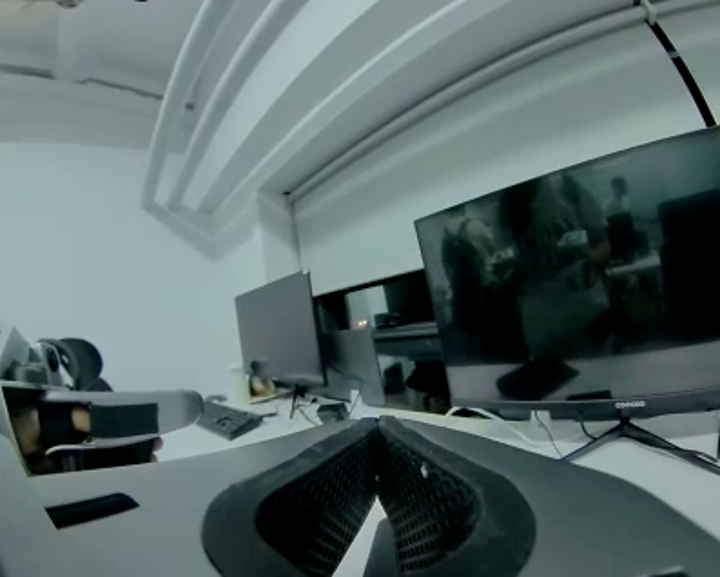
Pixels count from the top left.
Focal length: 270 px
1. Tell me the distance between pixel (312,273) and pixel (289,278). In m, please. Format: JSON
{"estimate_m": 0.554}
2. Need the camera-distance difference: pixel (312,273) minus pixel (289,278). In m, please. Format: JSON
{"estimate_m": 0.552}
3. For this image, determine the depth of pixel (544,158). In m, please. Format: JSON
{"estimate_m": 0.650}
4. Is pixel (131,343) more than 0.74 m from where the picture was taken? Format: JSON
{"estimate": true}
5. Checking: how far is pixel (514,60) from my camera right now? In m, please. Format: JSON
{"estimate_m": 0.625}
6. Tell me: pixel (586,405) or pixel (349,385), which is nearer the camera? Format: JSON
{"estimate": "pixel (586,405)"}
